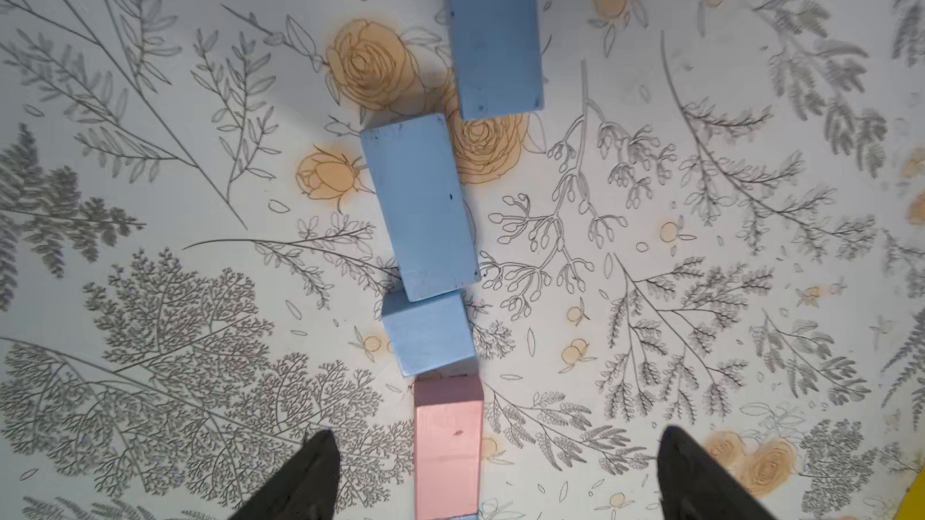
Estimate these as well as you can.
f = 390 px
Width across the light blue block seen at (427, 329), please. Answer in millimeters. 30 mm
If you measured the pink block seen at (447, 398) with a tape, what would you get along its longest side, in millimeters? 63 mm
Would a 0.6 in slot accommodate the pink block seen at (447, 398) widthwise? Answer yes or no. no
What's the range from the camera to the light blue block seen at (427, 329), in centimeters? 14.9 cm
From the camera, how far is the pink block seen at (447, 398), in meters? 0.162 m
